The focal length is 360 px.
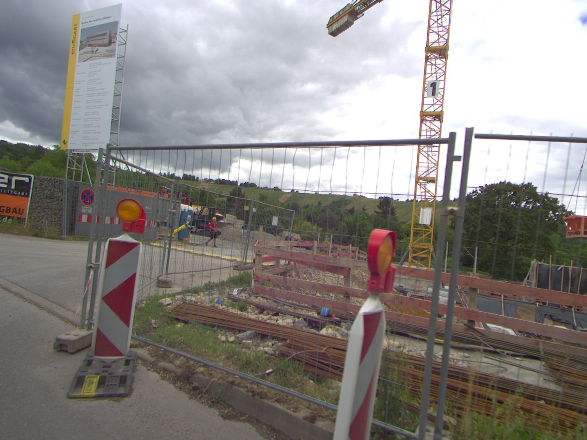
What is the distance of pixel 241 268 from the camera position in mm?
10270

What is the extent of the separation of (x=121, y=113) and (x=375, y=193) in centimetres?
1533

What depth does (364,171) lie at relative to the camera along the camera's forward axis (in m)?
2.36

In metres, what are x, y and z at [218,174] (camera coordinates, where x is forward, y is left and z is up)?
(2.99, 0.60, 0.35)

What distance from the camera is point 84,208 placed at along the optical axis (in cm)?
1305

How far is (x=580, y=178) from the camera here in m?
18.7

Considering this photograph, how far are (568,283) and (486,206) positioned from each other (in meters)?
50.9

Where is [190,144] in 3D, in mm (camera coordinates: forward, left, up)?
(3186, 878, 624)

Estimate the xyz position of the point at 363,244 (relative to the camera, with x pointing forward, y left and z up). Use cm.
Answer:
(7396, -1446, -492)

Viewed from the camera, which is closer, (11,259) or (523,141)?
(523,141)

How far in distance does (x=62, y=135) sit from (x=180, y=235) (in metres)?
8.47

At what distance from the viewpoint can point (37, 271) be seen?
22.8ft

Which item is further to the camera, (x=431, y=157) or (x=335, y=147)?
(x=335, y=147)

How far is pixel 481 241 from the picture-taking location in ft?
6.61

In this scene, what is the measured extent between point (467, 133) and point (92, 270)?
26.0ft

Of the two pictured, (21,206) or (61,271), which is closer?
(61,271)

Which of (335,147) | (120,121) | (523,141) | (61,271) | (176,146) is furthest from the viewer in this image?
(120,121)

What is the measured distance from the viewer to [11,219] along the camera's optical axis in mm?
12212

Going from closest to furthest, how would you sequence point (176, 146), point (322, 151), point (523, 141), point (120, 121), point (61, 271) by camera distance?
point (523, 141) < point (322, 151) < point (176, 146) < point (61, 271) < point (120, 121)

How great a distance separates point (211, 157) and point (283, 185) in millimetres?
710

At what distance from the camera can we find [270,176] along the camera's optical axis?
107 inches

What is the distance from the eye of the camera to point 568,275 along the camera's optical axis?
41.3 m

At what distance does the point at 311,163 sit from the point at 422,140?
2.44 feet
